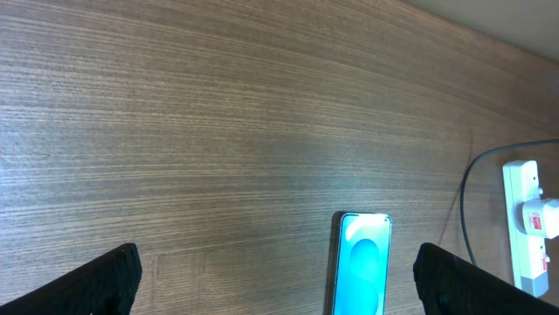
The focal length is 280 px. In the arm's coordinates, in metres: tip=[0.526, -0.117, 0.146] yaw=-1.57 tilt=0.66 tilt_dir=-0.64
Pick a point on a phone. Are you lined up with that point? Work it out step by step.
Phone: pixel (363, 227)
Spot straight below the gripper: (198, 207)
Gap right in the image ~ 0.172 m
Gap up in the image ~ -0.028 m
Image right, in the arm's axes = (cos(yaw), sin(yaw)) = (cos(-1.57), sin(-1.57)) = (0.001, -1.000)
Image up, in the arm's axes = (-sin(yaw), cos(yaw)) = (1.000, 0.001)
Move = gap right * image right + gap up * image up = 0.172 * (0.001, -1.000) + (-0.028) * (1.000, 0.001) = (-0.028, -0.172) m
New position = tip + move = (0.526, -0.117) + (-0.028, -0.172) = (0.498, -0.289) m
Length of the move = sqrt((-0.028)**2 + (-0.172)**2) = 0.174 m
Lined up (within 0.02 m)? 0.174 >= 0.02, so no
